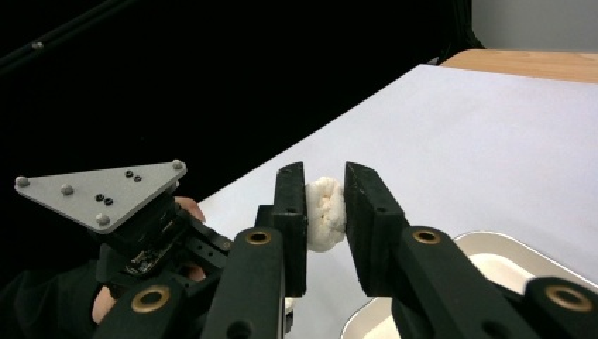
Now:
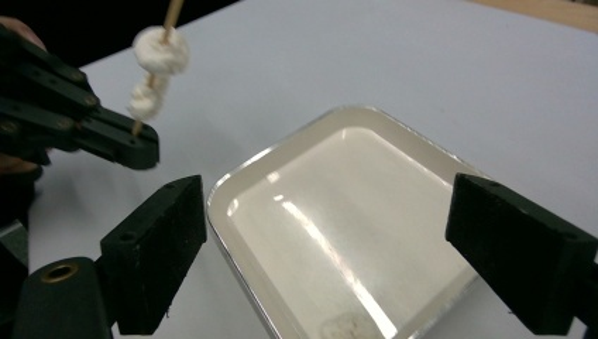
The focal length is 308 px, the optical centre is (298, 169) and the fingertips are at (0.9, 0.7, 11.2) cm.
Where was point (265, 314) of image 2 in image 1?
out of view
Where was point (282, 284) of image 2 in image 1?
out of view
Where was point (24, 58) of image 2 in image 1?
[192, 234]
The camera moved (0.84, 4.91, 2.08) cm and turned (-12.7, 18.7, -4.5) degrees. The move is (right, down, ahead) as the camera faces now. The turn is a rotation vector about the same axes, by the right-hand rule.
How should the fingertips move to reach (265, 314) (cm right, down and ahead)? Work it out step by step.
Match in image 1: out of view, so can't triangulate
Depth: about 15.0 cm
Right of the camera = (x - centre x) * depth / focal length = (265 - 298) * 15.0 / 308 = -1.6 cm
Down from the camera = (y - centre y) * depth / focal length = (314 - 169) * 15.0 / 308 = 7.1 cm
From the fingertips = (right, down, depth) - fingertips = (-1.6, 7.1, 15.0) - (0.9, 0.7, 11.2) = (-2.5, 6.4, 3.8) cm
Between the fingers? no
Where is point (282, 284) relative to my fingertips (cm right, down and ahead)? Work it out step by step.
Match in image 1: out of view, so can't triangulate
Depth: about 17.7 cm
Right of the camera = (x - centre x) * depth / focal length = (282 - 298) * 17.7 / 308 = -0.9 cm
Down from the camera = (y - centre y) * depth / focal length = (284 - 169) * 17.7 / 308 = 6.6 cm
From the fingertips = (right, down, depth) - fingertips = (-0.9, 6.6, 17.7) - (0.9, 0.7, 11.2) = (-1.8, 5.9, 6.5) cm
Between the fingers? no
